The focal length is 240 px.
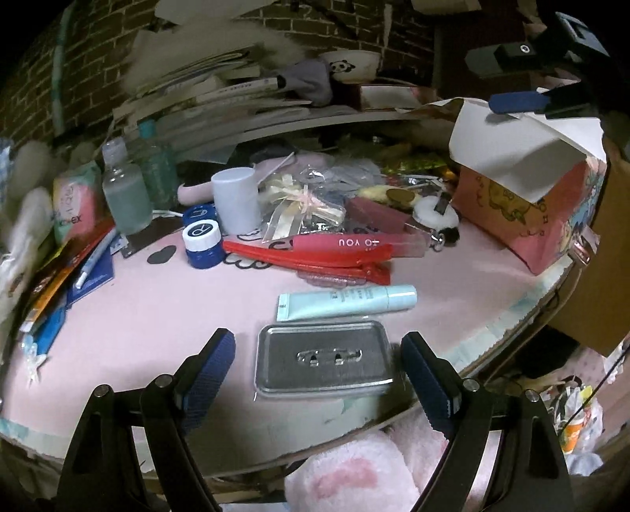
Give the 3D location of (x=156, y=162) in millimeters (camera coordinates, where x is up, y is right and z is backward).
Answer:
(122, -182, -214)

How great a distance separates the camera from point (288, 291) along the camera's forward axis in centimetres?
15.4

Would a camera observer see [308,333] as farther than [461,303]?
No

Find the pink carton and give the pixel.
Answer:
(528, 205)

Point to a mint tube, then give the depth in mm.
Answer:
[347, 302], 133 mm

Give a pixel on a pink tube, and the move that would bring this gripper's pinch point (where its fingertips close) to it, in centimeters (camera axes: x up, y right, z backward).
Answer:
(354, 243), offset (5.3, 2.9, -4.0)

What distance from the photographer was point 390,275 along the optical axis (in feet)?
0.528

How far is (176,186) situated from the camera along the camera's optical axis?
244 mm

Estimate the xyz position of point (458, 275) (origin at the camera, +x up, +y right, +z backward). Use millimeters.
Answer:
(-5, 113, -166)

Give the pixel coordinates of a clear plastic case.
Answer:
(324,360)

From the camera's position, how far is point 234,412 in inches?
3.68

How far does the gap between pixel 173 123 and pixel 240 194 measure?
0.192 metres

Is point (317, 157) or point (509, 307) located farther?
point (317, 157)

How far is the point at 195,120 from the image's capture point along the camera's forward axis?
254 mm

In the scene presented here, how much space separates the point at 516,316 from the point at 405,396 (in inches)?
4.54

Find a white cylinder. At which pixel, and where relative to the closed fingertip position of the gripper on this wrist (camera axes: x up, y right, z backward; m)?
(235,200), offset (0.090, -0.064, -0.054)

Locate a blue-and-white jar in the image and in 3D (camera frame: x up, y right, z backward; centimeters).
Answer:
(202, 243), at (1.8, -8.0, -15.8)

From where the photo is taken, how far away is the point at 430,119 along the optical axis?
0.358 meters

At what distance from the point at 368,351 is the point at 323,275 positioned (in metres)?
0.063

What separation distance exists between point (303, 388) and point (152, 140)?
28.4cm

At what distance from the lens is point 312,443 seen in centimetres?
8.5

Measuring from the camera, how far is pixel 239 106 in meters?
0.269

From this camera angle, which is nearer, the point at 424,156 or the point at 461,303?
the point at 461,303
